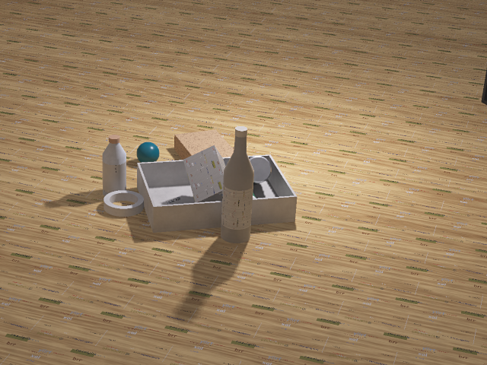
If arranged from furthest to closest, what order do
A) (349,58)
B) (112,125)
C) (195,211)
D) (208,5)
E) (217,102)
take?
(208,5)
(349,58)
(217,102)
(112,125)
(195,211)

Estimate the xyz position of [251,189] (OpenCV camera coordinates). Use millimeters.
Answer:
(20, 18, 2611)

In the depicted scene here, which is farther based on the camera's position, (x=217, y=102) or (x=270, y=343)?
(x=217, y=102)

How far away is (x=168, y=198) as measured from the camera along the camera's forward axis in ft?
9.362

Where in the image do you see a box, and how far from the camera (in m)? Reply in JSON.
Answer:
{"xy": [205, 175], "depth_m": 2.756}

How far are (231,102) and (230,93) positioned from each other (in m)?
0.075

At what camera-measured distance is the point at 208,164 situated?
2775 millimetres

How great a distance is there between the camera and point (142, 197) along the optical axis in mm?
2804

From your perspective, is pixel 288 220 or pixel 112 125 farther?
pixel 112 125

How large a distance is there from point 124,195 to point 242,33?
1.499 meters

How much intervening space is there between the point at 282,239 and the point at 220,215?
0.174 m

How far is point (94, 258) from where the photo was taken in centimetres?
255.8

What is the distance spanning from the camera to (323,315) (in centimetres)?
238.3

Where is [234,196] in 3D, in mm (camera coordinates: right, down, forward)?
(-22, 35, 2598)

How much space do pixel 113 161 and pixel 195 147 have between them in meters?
0.331

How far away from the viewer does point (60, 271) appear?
2494mm

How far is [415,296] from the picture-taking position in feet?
8.128

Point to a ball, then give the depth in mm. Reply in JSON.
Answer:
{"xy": [148, 152], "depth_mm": 2997}

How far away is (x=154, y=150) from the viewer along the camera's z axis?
3.006 meters
